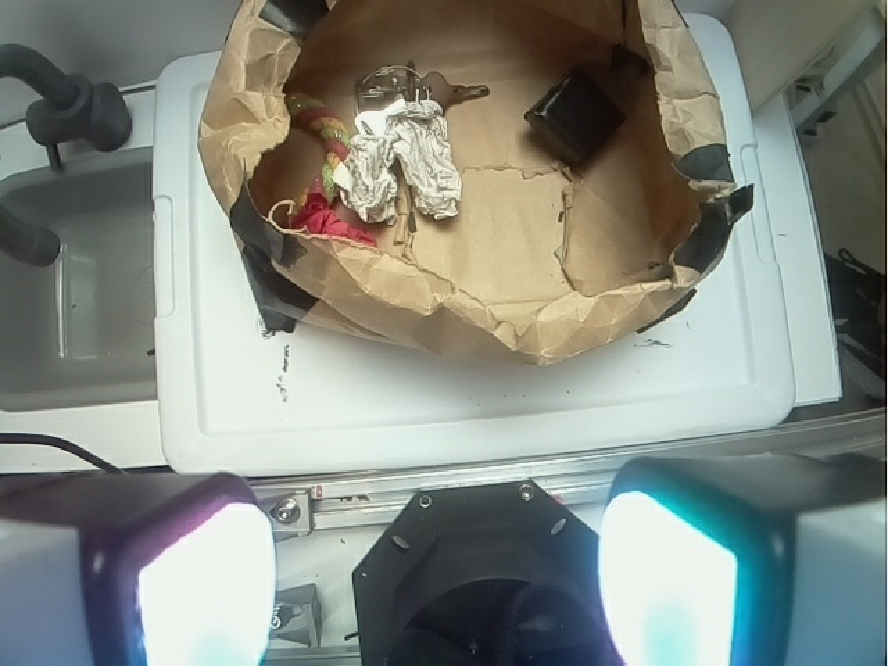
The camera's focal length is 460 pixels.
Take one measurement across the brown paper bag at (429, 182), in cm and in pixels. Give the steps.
Physical size: about 21.8 cm
Endpoints: (210, 182), (731, 182)
Size in the image = 731 - 210 = 521 px
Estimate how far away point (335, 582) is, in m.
0.276
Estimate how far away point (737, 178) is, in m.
0.291
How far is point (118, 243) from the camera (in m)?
0.312
